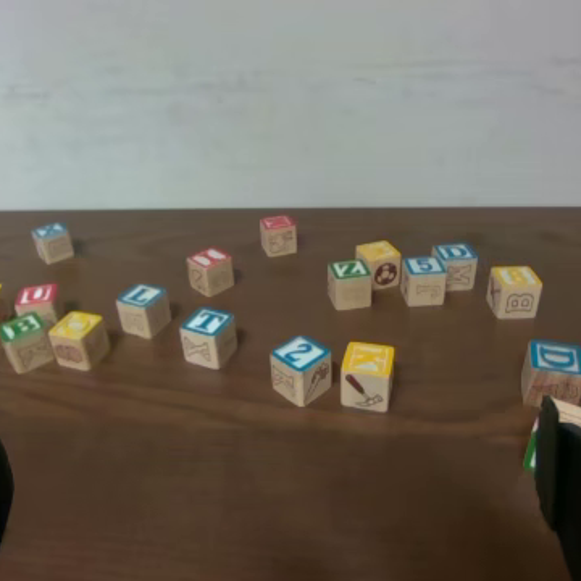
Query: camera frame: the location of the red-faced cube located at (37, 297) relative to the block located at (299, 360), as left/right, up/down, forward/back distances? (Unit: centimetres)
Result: left: 20.7 cm, up: 3.8 cm and forward: 9.1 cm
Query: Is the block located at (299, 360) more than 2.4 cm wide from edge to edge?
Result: yes
